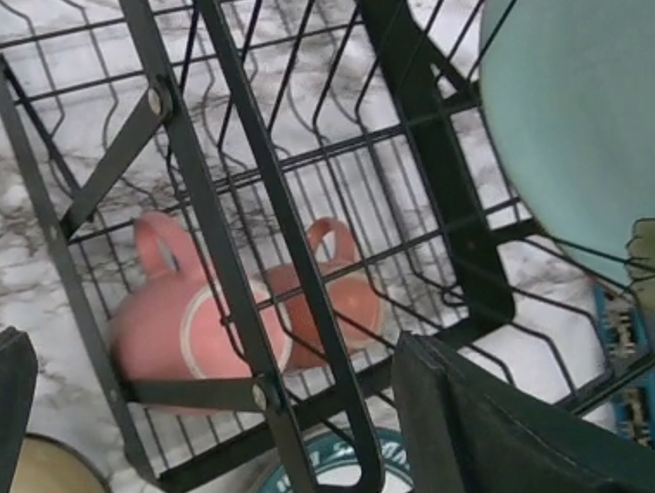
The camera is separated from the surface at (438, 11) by 579 millimeters.
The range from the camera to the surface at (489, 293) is 507 millimeters.
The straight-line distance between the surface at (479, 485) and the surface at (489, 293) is 417 millimeters.
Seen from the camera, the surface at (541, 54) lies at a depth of 303 millimeters.
